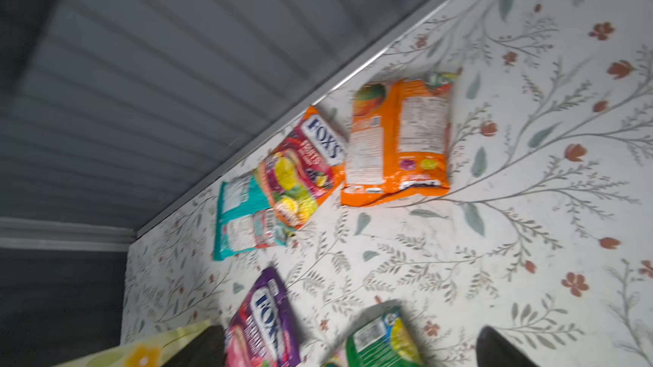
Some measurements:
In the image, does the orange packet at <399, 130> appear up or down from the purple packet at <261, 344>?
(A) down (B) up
B
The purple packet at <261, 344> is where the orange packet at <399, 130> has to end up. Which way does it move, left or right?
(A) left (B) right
A
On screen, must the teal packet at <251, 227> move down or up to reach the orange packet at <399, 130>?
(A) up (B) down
A
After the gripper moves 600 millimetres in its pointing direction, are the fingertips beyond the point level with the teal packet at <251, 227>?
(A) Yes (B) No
A
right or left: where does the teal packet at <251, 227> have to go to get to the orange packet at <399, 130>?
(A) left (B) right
B
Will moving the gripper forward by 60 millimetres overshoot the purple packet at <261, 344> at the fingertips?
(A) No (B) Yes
A
